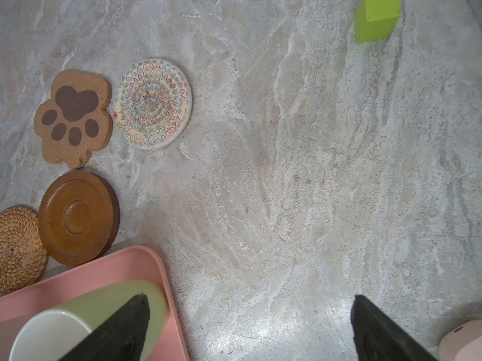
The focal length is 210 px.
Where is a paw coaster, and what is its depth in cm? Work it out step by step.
Position in the image: (73, 121)
Opposite edges: (63, 161), (86, 73)
Apparent span = √((86 - 63)² + (161 - 73)²) = 91 px
Actual span ≈ 11.5 cm
Distance = focal length × actual span / apparent span = 210 × 11.5 / 91 = 26.5 cm
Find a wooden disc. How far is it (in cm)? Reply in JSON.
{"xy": [77, 217], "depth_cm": 27.6}
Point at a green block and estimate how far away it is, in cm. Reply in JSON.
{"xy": [378, 11], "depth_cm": 20.5}
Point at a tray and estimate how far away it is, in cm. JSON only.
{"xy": [134, 263], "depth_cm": 25.8}
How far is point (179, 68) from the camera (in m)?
0.263
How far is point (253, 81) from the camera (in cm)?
25.3
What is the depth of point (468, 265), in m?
0.204
